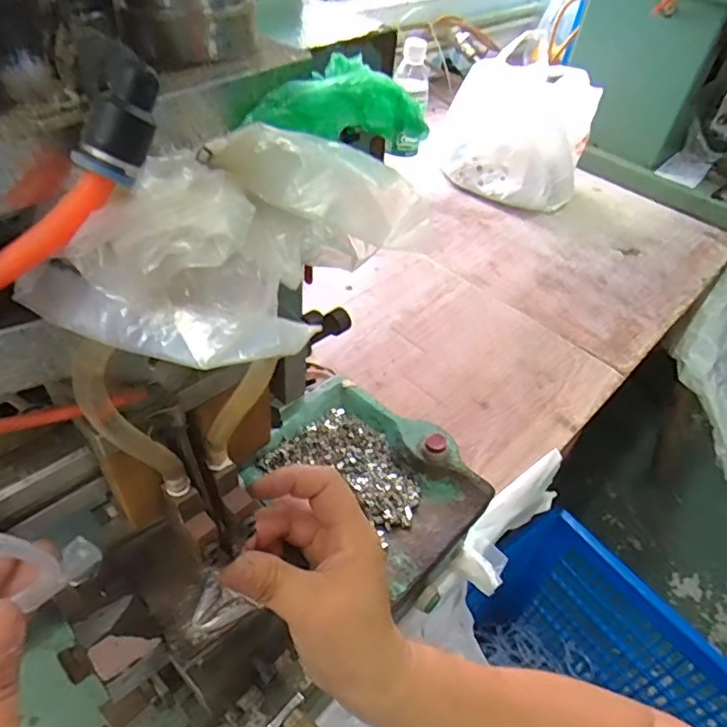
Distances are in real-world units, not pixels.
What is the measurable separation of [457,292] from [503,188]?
271 mm

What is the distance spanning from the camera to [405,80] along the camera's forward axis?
0.86 m

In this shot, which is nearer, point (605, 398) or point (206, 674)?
point (206, 674)

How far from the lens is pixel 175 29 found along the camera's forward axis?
14.8 cm

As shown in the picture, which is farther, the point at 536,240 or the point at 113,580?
the point at 536,240

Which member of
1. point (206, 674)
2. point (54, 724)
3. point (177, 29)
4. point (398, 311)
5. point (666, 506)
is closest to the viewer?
point (177, 29)

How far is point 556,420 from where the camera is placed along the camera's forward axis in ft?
2.10

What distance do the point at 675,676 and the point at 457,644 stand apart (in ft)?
1.27

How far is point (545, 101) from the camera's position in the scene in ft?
2.92

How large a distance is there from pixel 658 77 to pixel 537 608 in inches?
38.98

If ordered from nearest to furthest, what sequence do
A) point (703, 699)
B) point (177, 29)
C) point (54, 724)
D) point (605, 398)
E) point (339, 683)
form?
1. point (177, 29)
2. point (339, 683)
3. point (54, 724)
4. point (605, 398)
5. point (703, 699)

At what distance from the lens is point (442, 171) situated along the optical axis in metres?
1.01

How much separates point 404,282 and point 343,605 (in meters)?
0.57

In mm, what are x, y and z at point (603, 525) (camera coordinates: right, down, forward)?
(615, 414, 1433)

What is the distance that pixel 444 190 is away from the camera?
0.99 meters

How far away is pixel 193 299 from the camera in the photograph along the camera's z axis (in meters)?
0.13

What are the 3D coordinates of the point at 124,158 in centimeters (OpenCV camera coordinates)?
(-5.1, -4.3, 11.9)

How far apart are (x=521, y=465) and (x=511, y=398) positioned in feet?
0.32

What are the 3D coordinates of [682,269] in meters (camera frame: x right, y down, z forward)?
(0.505, -0.149, 0.887)

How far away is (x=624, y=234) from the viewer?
3.090 ft

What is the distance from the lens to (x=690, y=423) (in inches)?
58.20

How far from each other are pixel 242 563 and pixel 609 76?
113.6 cm

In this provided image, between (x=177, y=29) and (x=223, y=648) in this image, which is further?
(x=223, y=648)
